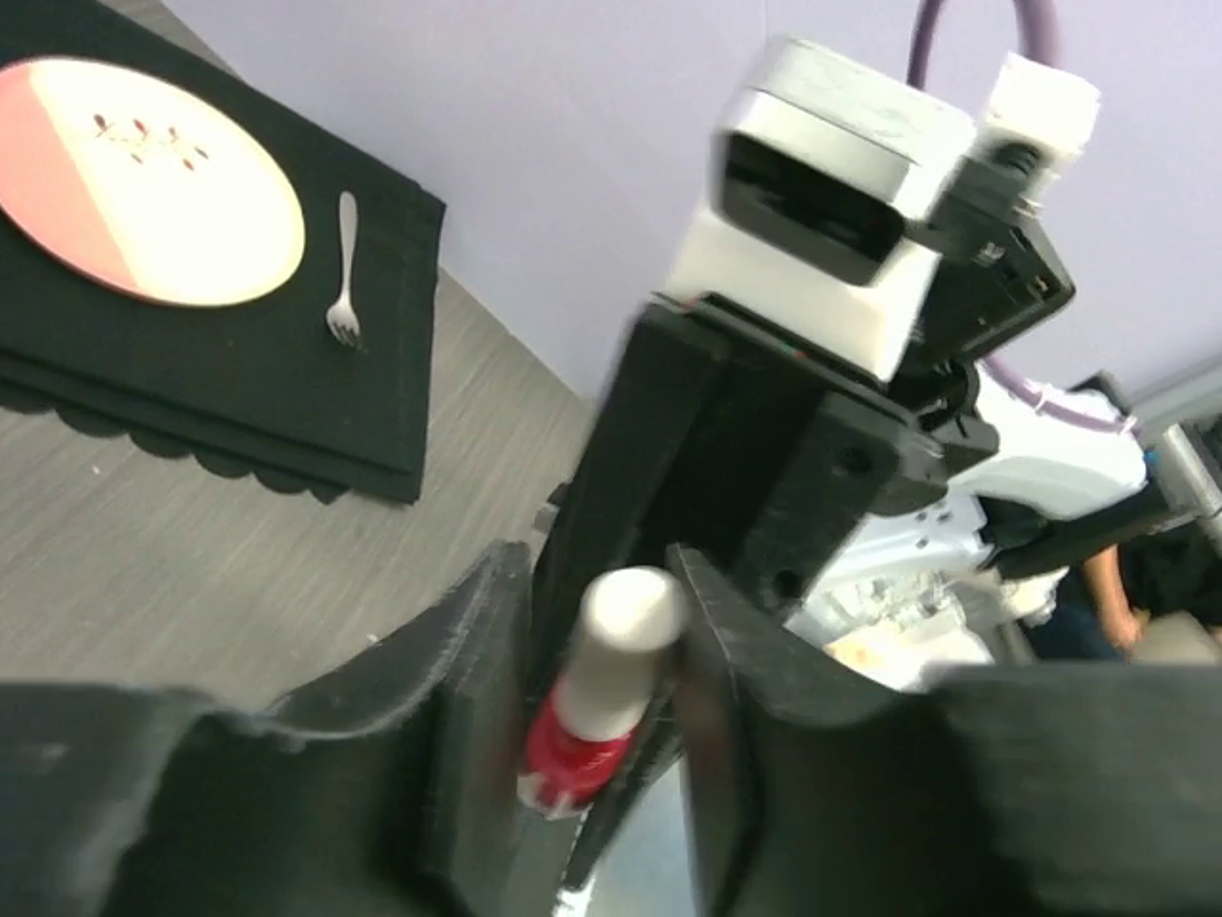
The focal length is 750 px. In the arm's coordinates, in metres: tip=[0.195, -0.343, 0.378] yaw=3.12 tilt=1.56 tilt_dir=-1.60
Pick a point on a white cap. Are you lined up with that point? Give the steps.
White cap: pixel (634, 616)
Spot straight below the gripper: (128, 855)
Offset right in the picture: about -0.008 m (measured parallel to the ground, though from here the point appears right of the landing spot)
Offset up in the picture: about -0.023 m (measured parallel to the ground, though from here the point appears above the landing spot)
Picture right, in the arm's axes = (cos(yaw), sin(yaw)) = (cos(3.12), sin(3.12)) = (-1.000, 0.022)
Picture up, in the arm's axes = (-sin(yaw), cos(yaw)) = (-0.022, -1.000)
Move = offset right * picture right + offset up * picture up = -0.008 * (-1.000, 0.022) + (-0.023) * (-0.022, -1.000) = (0.009, 0.023) m
New position = tip + move = (0.195, -0.343) + (0.009, 0.023) = (0.204, -0.320) m
Distance to move = sqrt(0.009^2 + 0.023^2) = 0.025 m
Lined up (within 0.02 m)? 0.025 >= 0.02, so no
